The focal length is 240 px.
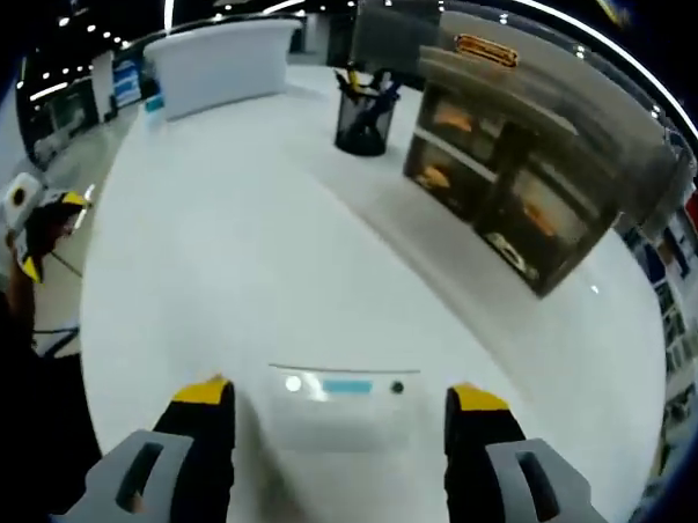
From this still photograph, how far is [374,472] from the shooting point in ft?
0.337

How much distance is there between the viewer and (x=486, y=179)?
0.202m

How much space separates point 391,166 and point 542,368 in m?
0.304

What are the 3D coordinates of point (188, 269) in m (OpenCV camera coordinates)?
(-0.135, 0.005, 0.175)

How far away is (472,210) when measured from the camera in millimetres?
231

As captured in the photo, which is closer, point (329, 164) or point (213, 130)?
point (329, 164)

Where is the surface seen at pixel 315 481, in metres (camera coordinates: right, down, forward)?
(-0.018, 0.124, 0.096)

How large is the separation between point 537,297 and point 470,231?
0.107 m

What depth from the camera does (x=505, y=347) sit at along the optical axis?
0.540 feet

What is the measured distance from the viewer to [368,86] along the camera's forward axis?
272 millimetres

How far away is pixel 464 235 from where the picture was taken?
0.800 ft

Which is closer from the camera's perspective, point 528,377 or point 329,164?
point 528,377

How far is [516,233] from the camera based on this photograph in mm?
197

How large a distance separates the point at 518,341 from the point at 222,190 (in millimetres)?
337

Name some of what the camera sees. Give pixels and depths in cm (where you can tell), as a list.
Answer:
- black mesh pen holder [364,117]
- small white eraser-like block [342,402]: 13.0 cm
- white desk [247,253]: 19.3 cm

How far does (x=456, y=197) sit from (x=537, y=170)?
3.91 inches

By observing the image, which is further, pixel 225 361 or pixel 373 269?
pixel 373 269

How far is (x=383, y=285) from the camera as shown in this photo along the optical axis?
19.0 cm
